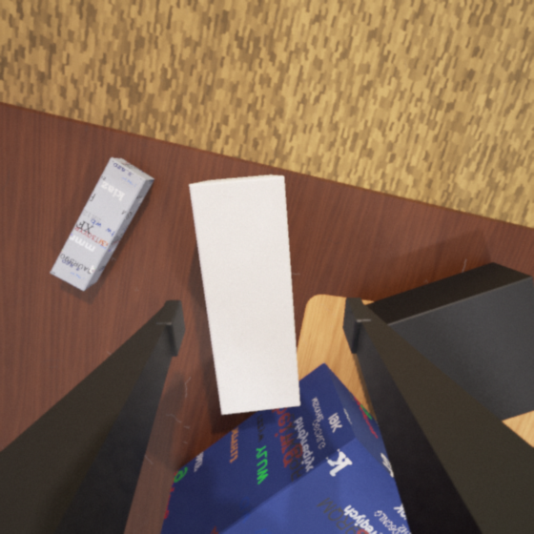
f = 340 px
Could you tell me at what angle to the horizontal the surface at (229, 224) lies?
0 deg

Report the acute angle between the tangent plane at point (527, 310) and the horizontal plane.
0 deg

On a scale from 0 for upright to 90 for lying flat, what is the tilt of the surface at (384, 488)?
90 deg

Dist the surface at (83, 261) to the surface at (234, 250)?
11.0 centimetres

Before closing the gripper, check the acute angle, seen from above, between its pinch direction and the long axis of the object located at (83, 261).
56 deg

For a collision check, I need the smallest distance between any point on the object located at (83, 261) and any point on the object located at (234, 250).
3.3 centimetres

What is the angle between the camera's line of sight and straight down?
16 deg

